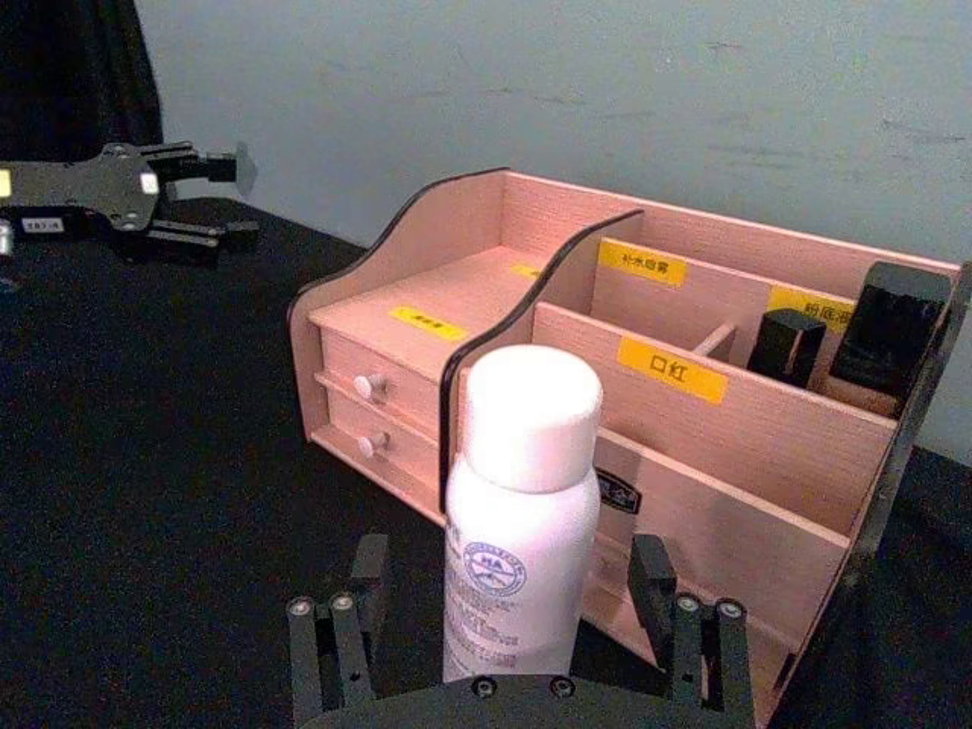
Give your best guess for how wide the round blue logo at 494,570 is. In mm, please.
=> 18
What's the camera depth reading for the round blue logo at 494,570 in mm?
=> 160
